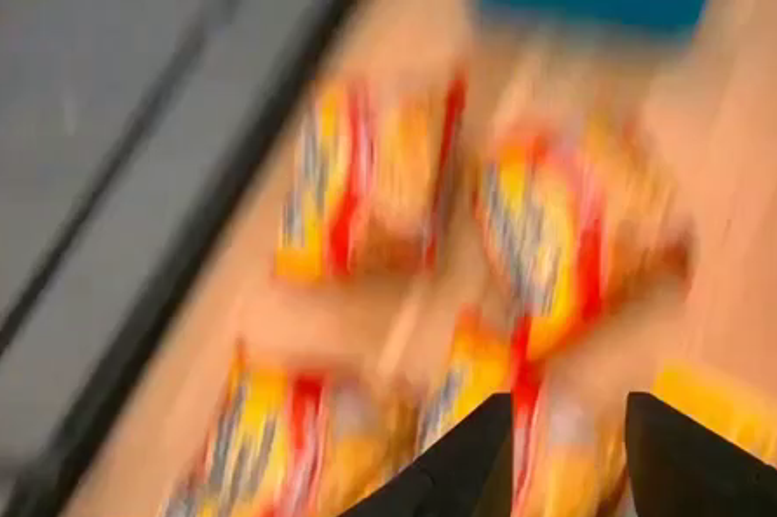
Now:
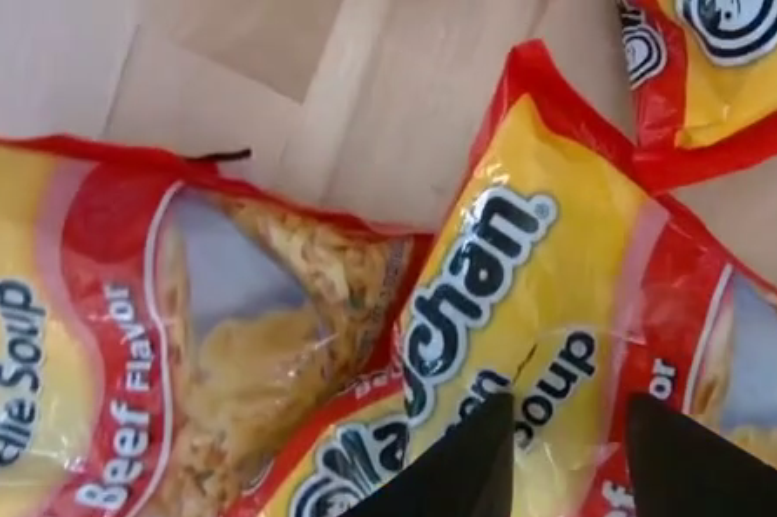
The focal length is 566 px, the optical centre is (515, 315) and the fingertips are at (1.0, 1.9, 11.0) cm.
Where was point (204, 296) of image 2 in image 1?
[341, 410]
